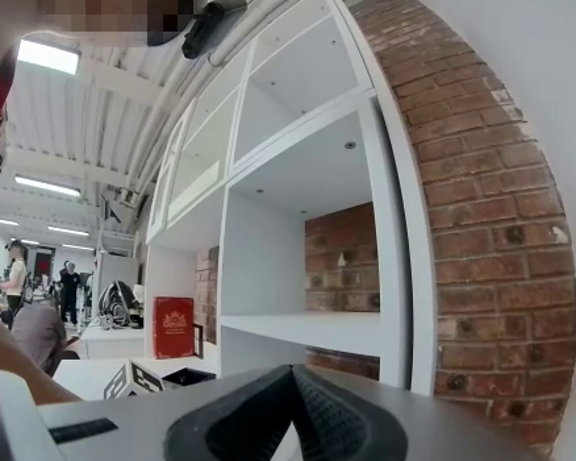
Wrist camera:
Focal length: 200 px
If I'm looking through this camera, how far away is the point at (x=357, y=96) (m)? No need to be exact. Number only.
0.22
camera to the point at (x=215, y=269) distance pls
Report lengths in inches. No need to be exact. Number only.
38
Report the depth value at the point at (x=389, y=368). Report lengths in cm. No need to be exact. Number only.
12
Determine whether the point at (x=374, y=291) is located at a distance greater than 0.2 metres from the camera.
Yes.
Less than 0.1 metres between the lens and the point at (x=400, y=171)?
No.
